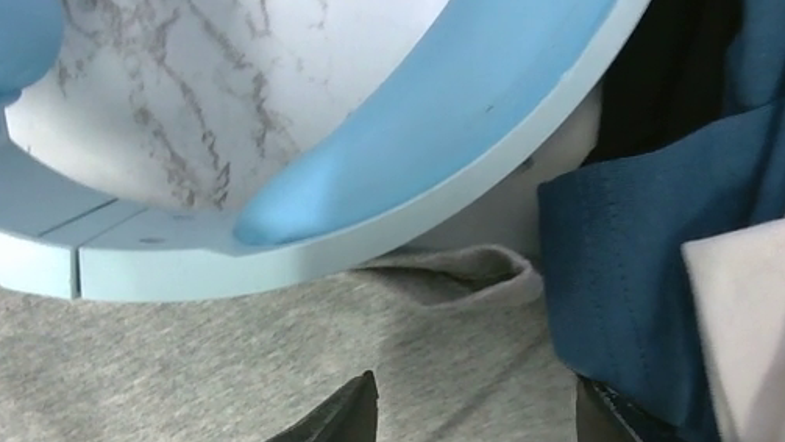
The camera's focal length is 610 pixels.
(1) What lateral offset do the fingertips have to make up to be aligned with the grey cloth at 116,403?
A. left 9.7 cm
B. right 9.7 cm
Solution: A
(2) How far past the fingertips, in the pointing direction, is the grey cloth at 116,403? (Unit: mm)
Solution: 6 mm
